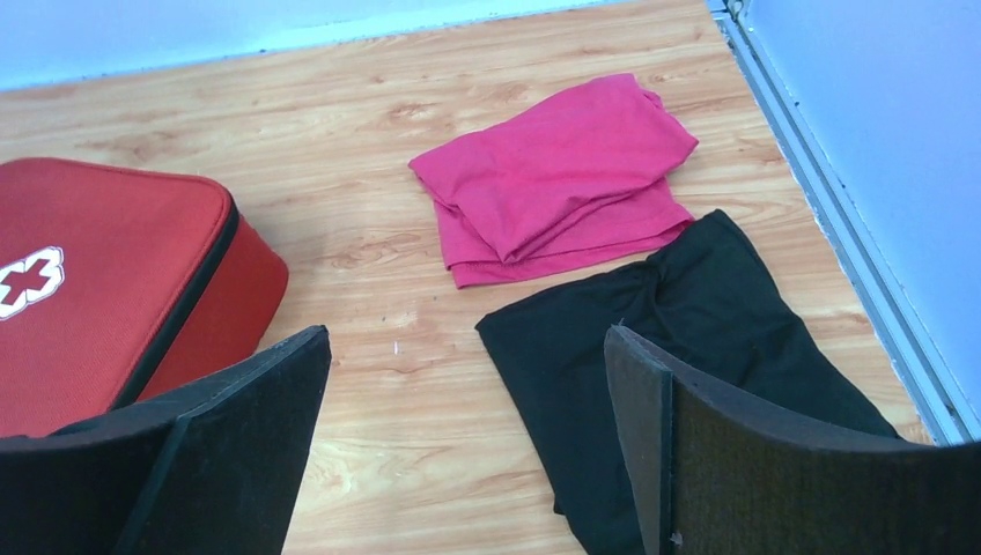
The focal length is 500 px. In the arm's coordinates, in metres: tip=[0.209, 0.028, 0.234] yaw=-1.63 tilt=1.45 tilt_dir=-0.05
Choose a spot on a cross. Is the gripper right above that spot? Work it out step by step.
Cross: pixel (29, 280)
Spot straight below the gripper: (517, 485)
Error right in the picture ~ -0.336 m
Error up in the picture ~ 0.124 m
Picture right, in the arm's axes = (cos(yaw), sin(yaw)) = (cos(-1.63), sin(-1.63)) = (-0.059, -0.998)
Picture up, in the arm's axes = (-sin(yaw), cos(yaw)) = (0.998, -0.059)
Move = error right * picture right + error up * picture up = -0.336 * (-0.059, -0.998) + 0.124 * (0.998, -0.059) = (0.144, 0.328) m
Goal = tip + move = (0.209, 0.028) + (0.144, 0.328) = (0.353, 0.356) m
Distance to move = sqrt(0.144**2 + 0.328**2) = 0.358 m
Lined up (within 0.02 m)? 0.358 >= 0.02, so no
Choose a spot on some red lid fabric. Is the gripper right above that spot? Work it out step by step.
Red lid fabric: pixel (110, 230)
Spot straight below the gripper: (517, 485)
Error right in the picture ~ -0.290 m
Error up in the picture ~ 0.164 m
Picture right, in the arm's axes = (cos(yaw), sin(yaw)) = (cos(-1.63), sin(-1.63)) = (-0.059, -0.998)
Picture up, in the arm's axes = (-sin(yaw), cos(yaw)) = (0.998, -0.059)
Move = error right * picture right + error up * picture up = -0.290 * (-0.059, -0.998) + 0.164 * (0.998, -0.059) = (0.181, 0.280) m
Goal = tip + move = (0.209, 0.028) + (0.181, 0.280) = (0.390, 0.308) m
Distance to move = sqrt(0.181**2 + 0.280**2) = 0.333 m
Lined up (within 0.02 m)? 0.333 >= 0.02, so no
